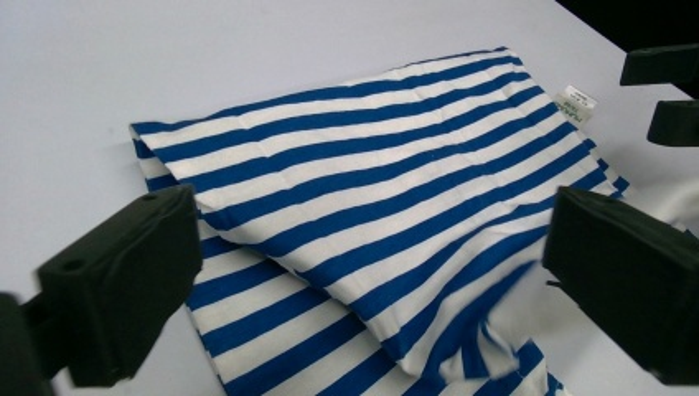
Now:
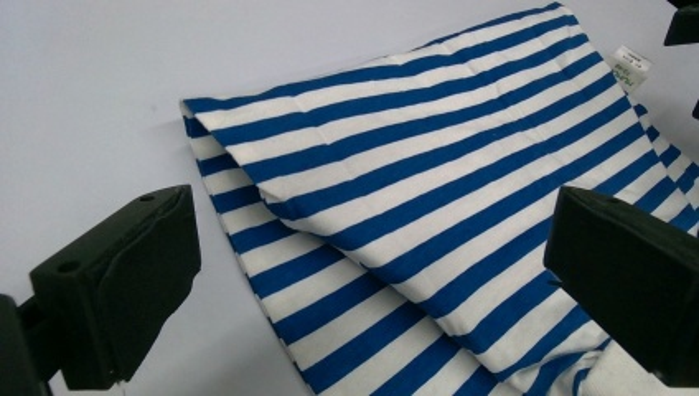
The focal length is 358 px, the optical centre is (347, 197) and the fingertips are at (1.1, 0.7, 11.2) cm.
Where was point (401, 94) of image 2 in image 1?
[346, 114]
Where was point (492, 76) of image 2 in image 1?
[437, 102]
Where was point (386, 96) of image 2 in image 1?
[331, 114]
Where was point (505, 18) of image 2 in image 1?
[454, 56]
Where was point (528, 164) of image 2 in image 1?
[461, 184]
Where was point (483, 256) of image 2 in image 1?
[407, 270]
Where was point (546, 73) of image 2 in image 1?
[492, 100]
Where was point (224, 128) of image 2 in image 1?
[165, 146]
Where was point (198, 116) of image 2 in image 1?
[143, 137]
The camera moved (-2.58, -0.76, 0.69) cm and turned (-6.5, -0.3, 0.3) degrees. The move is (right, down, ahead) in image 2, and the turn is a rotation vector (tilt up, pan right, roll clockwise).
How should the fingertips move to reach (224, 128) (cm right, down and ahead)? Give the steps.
Match in image 1: (165, 146)
Lens distortion: small
Corrected for the turn = (165, 146) rotated by (6.5, 0.3, -0.3) degrees = (163, 105)
Disparity in x = 163 − 224 = -61 px
Pixels from centre = 163 − 347 = -184 px
Depth = (focal length × move right − pixels from centre × move ahead) / disparity = (358 × (-2.58) − (-184) × 0.69) / (-61) = (-923.64 − (-126.96)) / (-61) = -796.68 / (-61) = 13.1 cm
Right of the camera = (x − centre x) × depth / focal length = (224 − 347) × 13.1 / 358 = -4.5 cm
Down from the camera = (y − centre y) × depth / focal length = (128 − 197) × 13.1 / 358 = -2.5 cm
From the fingertips = (right, down, depth) − fingertips = (-4.5, -2.5, 13.1) − (1.1, 0.7, 11.2) = (-5.6, -3.2, 1.9) cm
Between the fingers? no
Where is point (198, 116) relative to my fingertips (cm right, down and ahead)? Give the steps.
Match in image 1: (143, 137)
Lens distortion: small
Corrected for the turn = (143, 137) rotated by (6.5, 0.3, -0.3) degrees = (140, 96)
Disparity in x = 140 − 198 = -58 px
Pixels from centre = 140 − 347 = -207 px
Depth = (focal length × move right − pixels from centre × move ahead) / disparity = (358 × (-2.58) − (-207) × 0.69) / (-58) = (-923.64 − (-142.83)) / (-58) = -780.81 / (-58) = 13.5 cm
Right of the camera = (x − centre x) × depth / focal length = (198 − 347) × 13.5 / 358 = -5.6 cm
Down from the camera = (y − centre y) × depth / focal length = (116 − 197) × 13.5 / 358 = -3.1 cm
From the fingertips = (right, down, depth) − fingertips = (-5.6, -3.1, 13.5) − (1.1, 0.7, 11.2) = (-6.7, -3.8, 2.3) cm
Between the fingers? no
